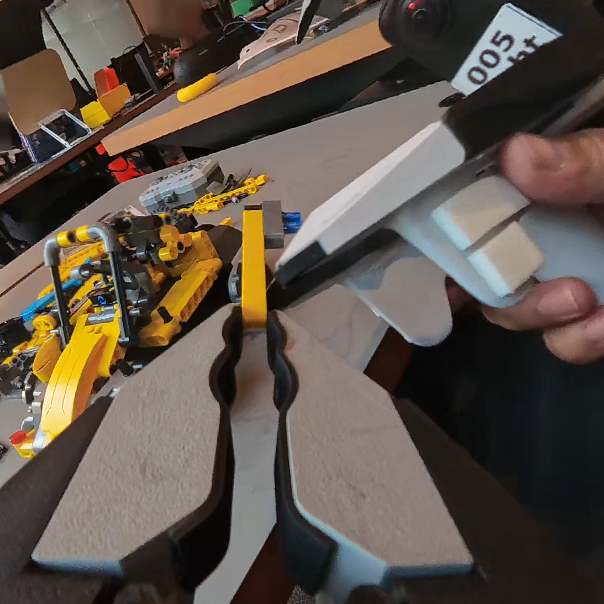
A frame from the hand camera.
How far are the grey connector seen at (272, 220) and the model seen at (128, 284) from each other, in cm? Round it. 9cm
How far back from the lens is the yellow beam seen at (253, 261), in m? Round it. 0.15m
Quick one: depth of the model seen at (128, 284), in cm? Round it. 23cm
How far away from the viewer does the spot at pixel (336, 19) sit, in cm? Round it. 66cm
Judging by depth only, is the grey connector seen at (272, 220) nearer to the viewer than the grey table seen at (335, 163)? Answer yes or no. yes
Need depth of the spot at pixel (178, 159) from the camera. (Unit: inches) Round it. 120in
